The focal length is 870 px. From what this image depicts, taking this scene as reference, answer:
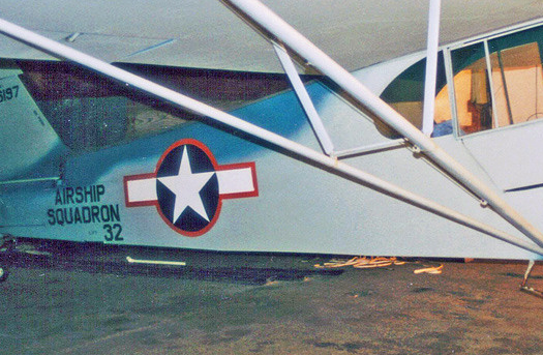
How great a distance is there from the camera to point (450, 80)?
4780 mm

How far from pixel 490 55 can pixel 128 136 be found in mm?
8472

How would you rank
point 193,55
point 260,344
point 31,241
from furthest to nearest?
point 31,241
point 260,344
point 193,55

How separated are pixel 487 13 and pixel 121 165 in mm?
3155

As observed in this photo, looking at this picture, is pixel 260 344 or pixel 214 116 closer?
pixel 214 116

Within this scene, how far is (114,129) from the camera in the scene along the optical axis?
12.8m

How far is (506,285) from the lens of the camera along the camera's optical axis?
24.8 ft

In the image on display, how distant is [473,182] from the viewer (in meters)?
4.26

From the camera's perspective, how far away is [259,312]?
696cm

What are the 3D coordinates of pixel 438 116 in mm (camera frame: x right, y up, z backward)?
(960, 351, -4944)

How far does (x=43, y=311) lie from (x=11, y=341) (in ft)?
2.82

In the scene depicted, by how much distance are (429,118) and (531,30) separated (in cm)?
94

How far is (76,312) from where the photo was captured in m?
7.24

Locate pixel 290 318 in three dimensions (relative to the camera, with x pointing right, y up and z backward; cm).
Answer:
(15, -106, -671)

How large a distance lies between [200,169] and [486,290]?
290 cm

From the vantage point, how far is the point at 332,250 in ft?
17.9

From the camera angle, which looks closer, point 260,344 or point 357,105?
point 357,105

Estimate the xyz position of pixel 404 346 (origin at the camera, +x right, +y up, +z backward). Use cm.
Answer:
(90, -113, -587)

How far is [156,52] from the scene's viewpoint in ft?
15.3

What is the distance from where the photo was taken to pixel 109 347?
20.3ft

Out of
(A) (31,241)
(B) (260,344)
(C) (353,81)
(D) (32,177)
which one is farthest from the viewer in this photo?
(A) (31,241)

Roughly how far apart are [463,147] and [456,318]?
2.16m

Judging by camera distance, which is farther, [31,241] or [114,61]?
[31,241]
